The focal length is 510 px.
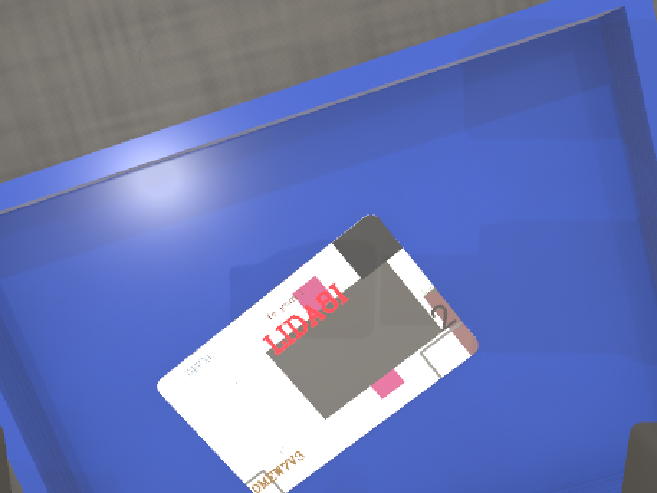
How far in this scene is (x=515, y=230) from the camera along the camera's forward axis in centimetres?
15.0

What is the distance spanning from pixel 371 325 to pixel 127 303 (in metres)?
0.074

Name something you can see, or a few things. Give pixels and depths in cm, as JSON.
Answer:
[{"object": "card", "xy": [319, 361], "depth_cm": 15.7}, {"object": "tray", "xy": [476, 200], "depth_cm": 14.9}]

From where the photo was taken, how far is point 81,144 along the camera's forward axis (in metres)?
0.148

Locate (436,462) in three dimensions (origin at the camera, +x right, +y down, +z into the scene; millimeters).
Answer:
(34, 69, 165)

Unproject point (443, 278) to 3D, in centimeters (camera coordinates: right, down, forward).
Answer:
(3.4, 0.9, 15.3)

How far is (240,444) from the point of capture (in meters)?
0.163

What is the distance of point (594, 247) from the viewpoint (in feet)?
0.497

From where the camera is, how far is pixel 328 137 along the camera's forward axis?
145 millimetres

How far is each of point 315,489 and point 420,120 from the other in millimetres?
120

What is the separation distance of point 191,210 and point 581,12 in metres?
0.115

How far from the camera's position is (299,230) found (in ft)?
0.493

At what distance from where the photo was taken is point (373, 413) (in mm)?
161

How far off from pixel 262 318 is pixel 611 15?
4.98 inches

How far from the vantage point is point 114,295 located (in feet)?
0.505
